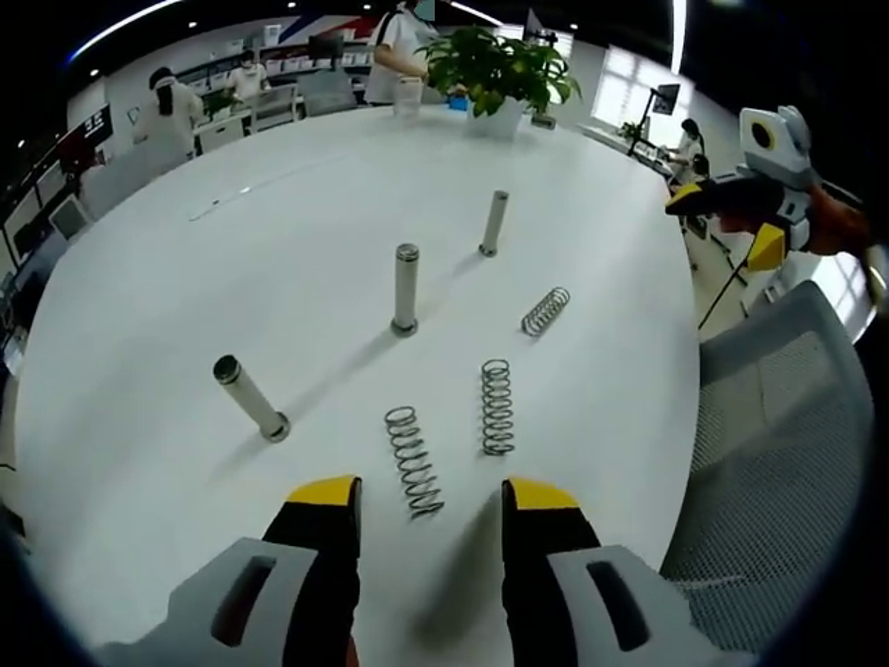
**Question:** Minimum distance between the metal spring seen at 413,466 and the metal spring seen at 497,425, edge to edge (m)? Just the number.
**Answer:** 0.03

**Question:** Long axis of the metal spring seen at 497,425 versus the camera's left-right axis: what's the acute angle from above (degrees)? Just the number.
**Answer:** 87

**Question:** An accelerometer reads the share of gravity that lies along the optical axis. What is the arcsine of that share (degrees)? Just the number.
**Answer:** 49

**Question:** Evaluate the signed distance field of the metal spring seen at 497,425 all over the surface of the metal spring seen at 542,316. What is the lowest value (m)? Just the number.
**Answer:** 0.03

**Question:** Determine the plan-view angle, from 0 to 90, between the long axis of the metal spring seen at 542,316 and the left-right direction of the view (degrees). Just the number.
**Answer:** 47

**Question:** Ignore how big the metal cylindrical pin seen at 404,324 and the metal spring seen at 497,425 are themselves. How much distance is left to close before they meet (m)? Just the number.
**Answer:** 0.05

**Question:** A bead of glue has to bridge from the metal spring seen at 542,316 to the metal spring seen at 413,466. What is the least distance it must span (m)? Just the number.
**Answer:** 0.09

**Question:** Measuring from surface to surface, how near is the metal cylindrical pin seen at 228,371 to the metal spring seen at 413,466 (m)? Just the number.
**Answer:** 0.05

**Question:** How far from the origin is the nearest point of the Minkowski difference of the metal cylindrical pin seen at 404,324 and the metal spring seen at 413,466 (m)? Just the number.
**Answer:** 0.05

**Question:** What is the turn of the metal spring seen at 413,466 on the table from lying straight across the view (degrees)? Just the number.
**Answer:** 71

